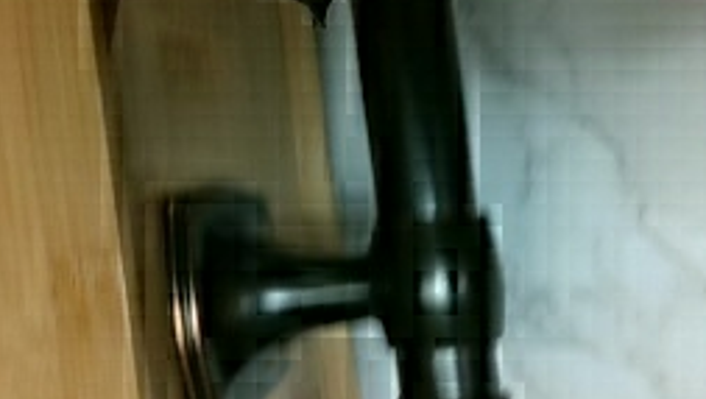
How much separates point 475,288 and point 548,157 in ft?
0.309

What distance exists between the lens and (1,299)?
15.4cm

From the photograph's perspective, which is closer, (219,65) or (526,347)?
(219,65)

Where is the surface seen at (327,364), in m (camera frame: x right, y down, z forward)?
(-0.007, 0.048, 0.253)

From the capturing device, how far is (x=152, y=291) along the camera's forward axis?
162mm

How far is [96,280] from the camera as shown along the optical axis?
0.488 ft

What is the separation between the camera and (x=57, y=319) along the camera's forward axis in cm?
15.1

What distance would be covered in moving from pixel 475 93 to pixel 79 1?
5.57 inches

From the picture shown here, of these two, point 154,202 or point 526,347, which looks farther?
point 526,347

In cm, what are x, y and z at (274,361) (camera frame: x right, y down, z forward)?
(-1.8, 3.7, 19.8)

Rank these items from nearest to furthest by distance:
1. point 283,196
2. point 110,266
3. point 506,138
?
point 110,266
point 283,196
point 506,138

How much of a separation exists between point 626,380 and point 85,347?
0.165 meters

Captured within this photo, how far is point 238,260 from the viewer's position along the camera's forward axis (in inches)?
7.04

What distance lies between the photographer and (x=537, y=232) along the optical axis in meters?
0.258

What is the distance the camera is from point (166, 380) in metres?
0.162

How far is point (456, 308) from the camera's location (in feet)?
0.563

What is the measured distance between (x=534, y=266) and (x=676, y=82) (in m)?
0.067

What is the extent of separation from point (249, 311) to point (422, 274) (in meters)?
0.036

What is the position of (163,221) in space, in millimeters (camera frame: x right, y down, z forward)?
(-37, 4, 169)

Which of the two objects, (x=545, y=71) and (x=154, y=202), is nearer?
(x=154, y=202)

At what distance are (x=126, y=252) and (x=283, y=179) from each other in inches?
3.28

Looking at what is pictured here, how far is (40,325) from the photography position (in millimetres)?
152

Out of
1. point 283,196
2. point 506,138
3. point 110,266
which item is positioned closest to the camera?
point 110,266
